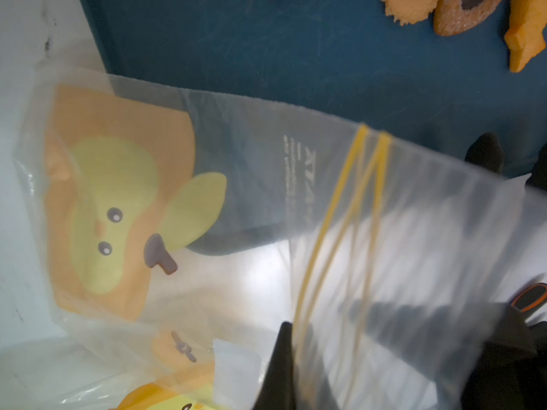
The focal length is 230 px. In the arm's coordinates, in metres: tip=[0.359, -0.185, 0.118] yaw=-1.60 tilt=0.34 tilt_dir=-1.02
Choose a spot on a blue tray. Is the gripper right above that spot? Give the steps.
Blue tray: pixel (324, 70)
Going straight down, the gripper lands at: (262, 235)
Gap right in the picture ≈ 0.047 m
Gap up in the picture ≈ 0.112 m
Picture right, in the arm's axes = (cos(yaw), sin(yaw)) = (cos(-1.60), sin(-1.60)) = (-0.029, -1.000)
Picture up, in the arm's axes = (-sin(yaw), cos(yaw)) = (1.000, -0.029)
Move = gap right · picture right + gap up · picture up = 0.047 · (-0.029, -1.000) + 0.112 · (1.000, -0.029) = (0.111, -0.050) m
New position = tip + move = (0.359, -0.185) + (0.111, -0.050) = (0.470, -0.235) m
Length of the move = √(0.111² + (-0.050)²) = 0.122 m
Lined up (within 0.02 m)? 0.122 ≥ 0.02, so no
